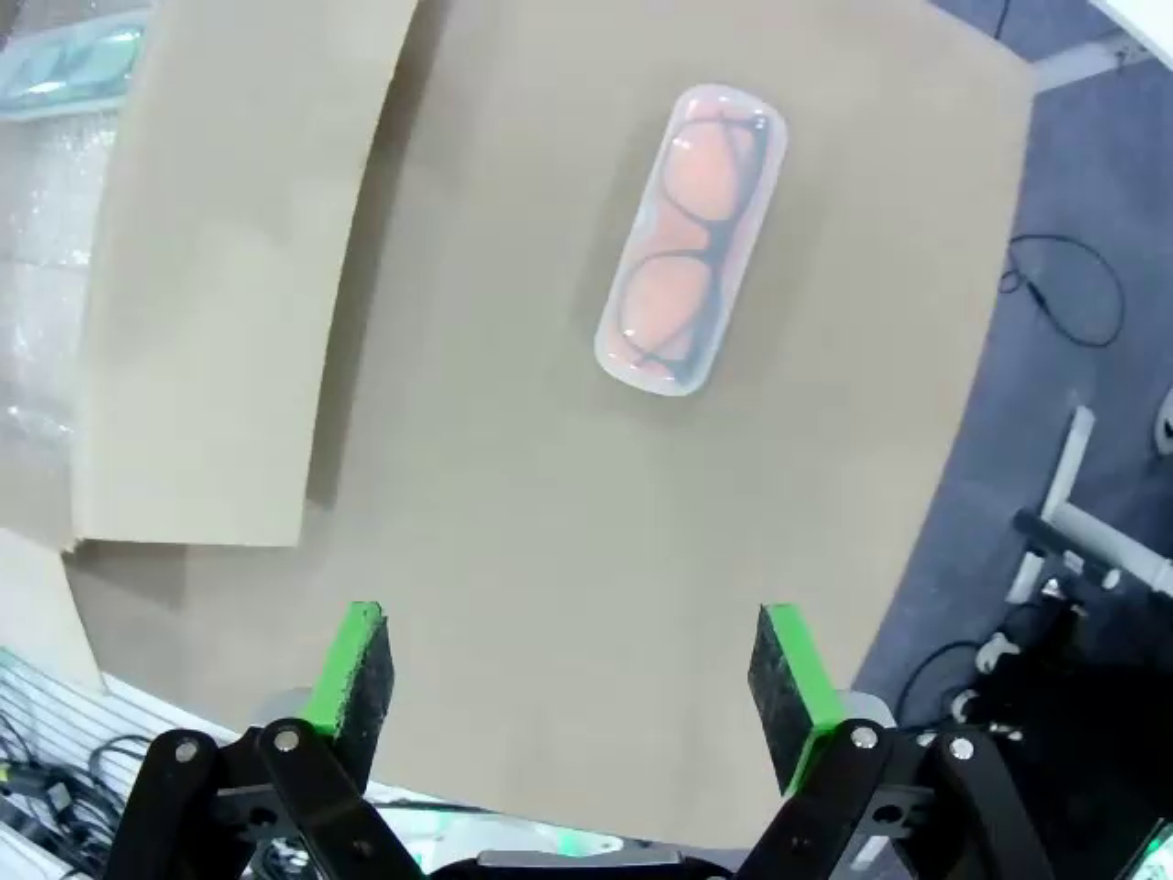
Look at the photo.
Q: I'm about to grab the pink case at (x=693, y=239). How wide is it?
A: 6.5 centimetres
Q: Looking at this photo, what's the depth of the pink case at (x=693, y=239)?
A: 33.5 centimetres
